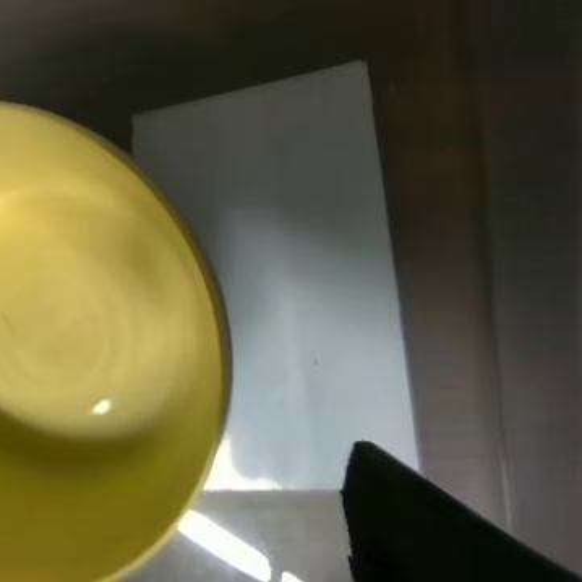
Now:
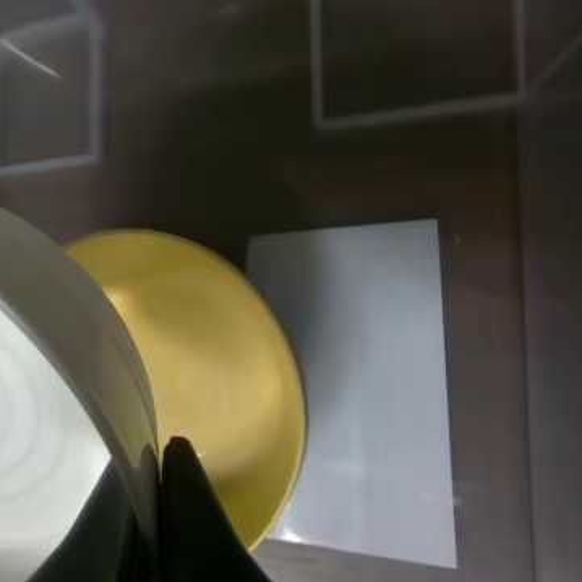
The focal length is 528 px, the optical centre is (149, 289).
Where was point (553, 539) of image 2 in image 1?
[527, 432]
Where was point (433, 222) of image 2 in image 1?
[361, 66]
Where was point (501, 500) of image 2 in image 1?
[467, 398]
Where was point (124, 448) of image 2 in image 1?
on the gripper
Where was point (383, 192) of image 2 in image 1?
[294, 32]
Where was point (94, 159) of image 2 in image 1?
out of view
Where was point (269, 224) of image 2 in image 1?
[156, 96]
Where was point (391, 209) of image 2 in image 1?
[307, 55]
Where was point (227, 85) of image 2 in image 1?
out of view
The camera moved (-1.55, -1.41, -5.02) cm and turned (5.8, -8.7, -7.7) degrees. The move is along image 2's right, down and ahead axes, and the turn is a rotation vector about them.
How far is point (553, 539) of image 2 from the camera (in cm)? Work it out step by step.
In image 1: (527, 432)
Lens distortion: too large to triangulate
Depth by eye: about 17.3 cm
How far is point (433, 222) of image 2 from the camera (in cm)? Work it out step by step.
In image 1: (361, 66)
Lens distortion: small
Without the rotation = (361, 66) rotated by (-5.8, 8.7, 7.7) degrees = (478, 148)
Shift in y = 148 - 222 = -74 px
Pixels from centre = 148 - 289 = -141 px
Depth = (focal length * move down - pixels from centre * move ahead) / shift = (528 * (-1.41) - (-141) * (-5.02)) / (-74) = (-744.48 - 707.82) / (-74) = -1452.3 / (-74) = 19.6 cm
